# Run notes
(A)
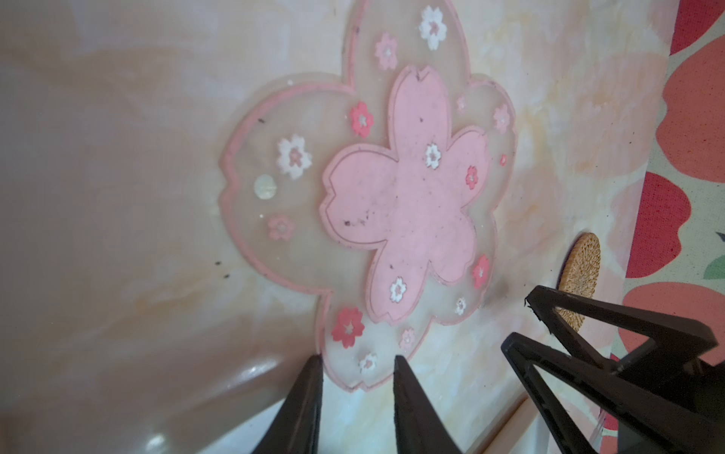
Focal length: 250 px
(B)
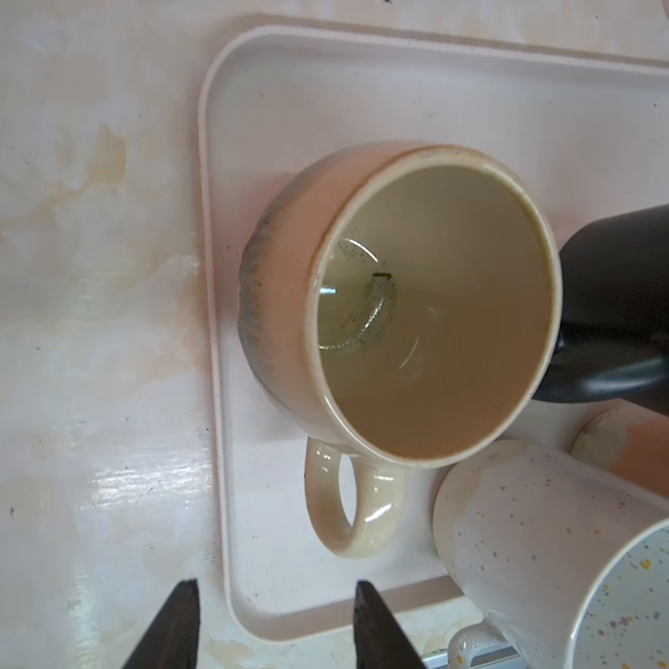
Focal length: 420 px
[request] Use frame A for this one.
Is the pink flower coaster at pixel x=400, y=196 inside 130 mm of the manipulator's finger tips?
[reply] Yep.
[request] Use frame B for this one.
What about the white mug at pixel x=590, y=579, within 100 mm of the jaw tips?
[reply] Nope.
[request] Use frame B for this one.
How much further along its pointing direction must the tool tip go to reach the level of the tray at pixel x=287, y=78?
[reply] The fingertips would draw even with the tray at pixel x=287, y=78 after a forward move of 150 mm.
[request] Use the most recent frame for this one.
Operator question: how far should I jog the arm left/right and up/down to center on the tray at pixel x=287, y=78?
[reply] Lining the jaws up with the tray at pixel x=287, y=78 requires a translation of 8 mm right and 110 mm up.
